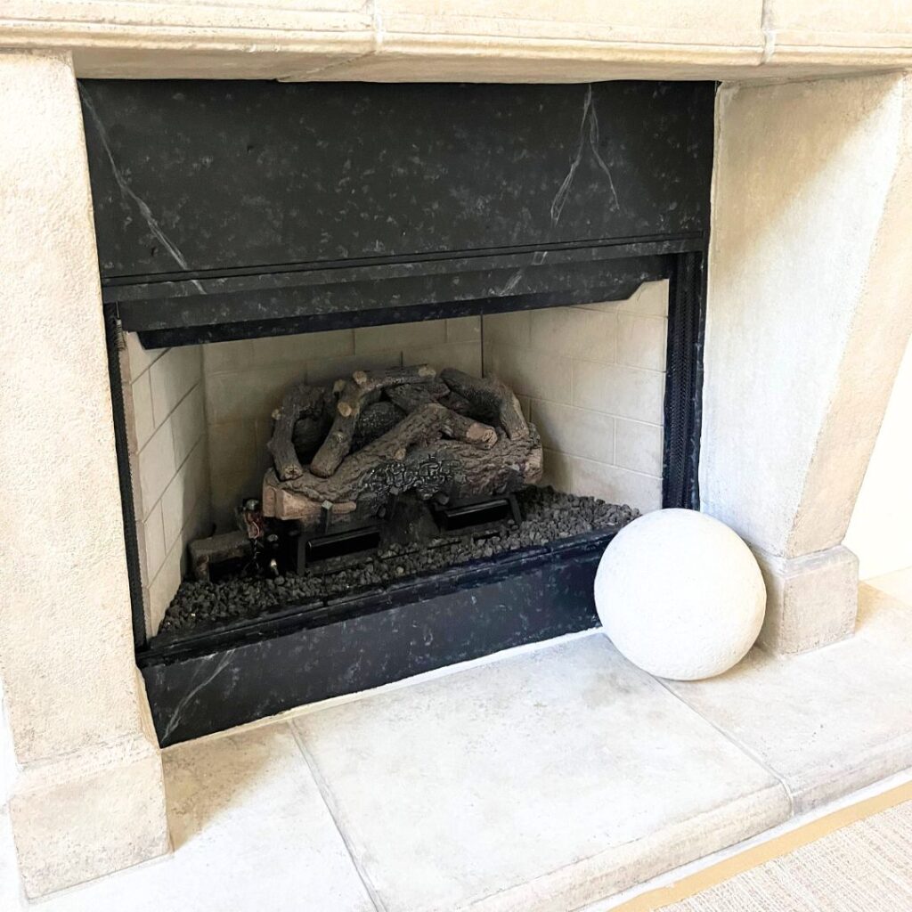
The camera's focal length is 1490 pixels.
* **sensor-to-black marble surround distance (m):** 2.45
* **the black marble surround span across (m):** 1.18
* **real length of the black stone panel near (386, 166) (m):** 1.00
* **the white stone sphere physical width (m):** 0.29
